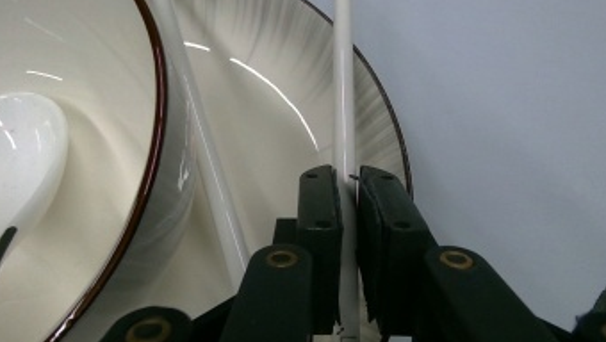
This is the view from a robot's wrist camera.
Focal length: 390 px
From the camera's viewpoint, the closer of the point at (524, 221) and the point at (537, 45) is the point at (524, 221).
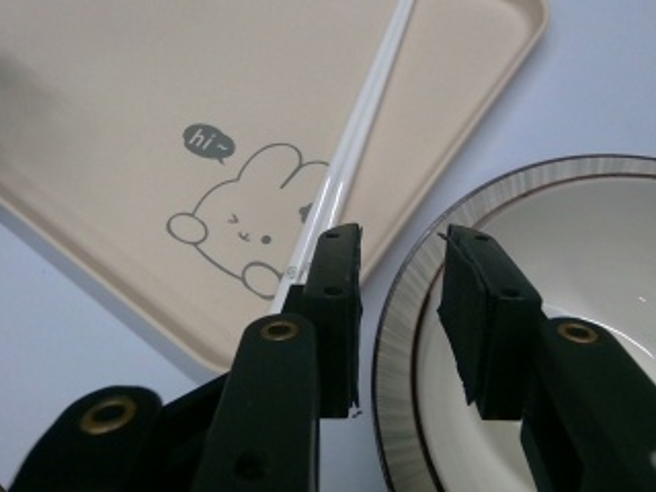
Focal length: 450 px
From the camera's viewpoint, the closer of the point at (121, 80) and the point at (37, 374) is the point at (37, 374).
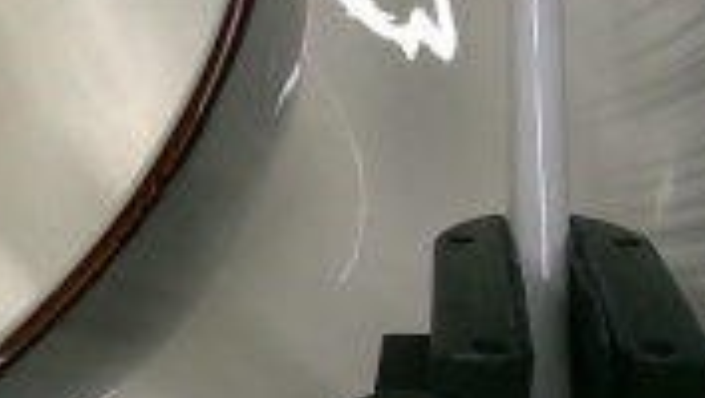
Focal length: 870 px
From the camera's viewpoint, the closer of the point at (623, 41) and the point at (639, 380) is the point at (639, 380).
